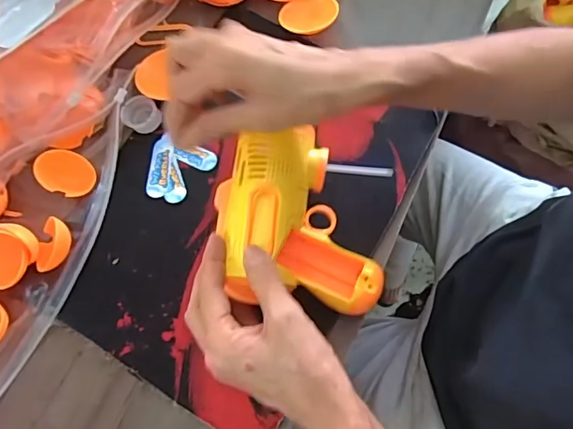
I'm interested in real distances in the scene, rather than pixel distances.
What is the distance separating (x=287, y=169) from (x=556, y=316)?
205mm

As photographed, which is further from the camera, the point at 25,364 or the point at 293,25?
the point at 293,25

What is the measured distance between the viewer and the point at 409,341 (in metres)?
0.508

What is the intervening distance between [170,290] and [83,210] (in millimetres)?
98

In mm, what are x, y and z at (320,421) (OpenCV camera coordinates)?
(22, 121, 269)

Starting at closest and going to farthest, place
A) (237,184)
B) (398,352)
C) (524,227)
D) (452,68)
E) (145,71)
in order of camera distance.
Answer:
(452,68) < (237,184) < (524,227) < (145,71) < (398,352)

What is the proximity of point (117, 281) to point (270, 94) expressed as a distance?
7.98 inches

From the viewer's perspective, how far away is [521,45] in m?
0.307

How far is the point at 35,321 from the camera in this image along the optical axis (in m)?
0.384

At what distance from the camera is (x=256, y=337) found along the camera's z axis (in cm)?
28.8

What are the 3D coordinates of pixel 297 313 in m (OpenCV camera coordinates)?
(0.009, 0.061, 0.286)

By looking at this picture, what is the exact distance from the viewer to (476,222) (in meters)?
0.514

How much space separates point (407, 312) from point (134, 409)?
1.106ft

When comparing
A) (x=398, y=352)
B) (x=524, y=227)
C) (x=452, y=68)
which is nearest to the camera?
(x=452, y=68)

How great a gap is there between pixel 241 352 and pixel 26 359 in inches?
7.57

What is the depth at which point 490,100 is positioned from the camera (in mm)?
326

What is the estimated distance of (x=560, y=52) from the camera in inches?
12.00

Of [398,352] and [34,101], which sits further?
[398,352]

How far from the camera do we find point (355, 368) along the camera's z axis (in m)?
0.538

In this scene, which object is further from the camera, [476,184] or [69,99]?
[476,184]

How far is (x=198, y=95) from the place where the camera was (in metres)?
0.307

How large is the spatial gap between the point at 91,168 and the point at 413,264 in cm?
81.1

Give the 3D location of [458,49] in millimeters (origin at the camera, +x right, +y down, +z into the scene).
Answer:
(118, -113, 304)
